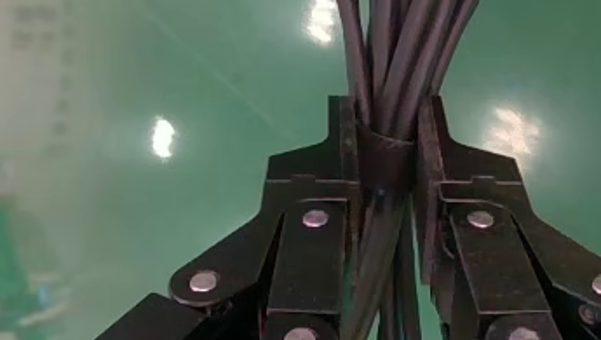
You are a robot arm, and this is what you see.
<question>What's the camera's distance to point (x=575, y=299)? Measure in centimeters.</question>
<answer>10.5 centimeters.</answer>
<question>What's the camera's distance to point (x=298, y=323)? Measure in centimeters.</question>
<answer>9.7 centimeters.</answer>
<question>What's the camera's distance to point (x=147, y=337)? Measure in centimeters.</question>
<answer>9.8 centimeters.</answer>
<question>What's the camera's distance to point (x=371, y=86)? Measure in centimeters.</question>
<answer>15.5 centimeters.</answer>
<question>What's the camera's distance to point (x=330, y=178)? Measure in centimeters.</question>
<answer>13.6 centimeters.</answer>
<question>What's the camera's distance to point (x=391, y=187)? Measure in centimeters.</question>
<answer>15.1 centimeters.</answer>
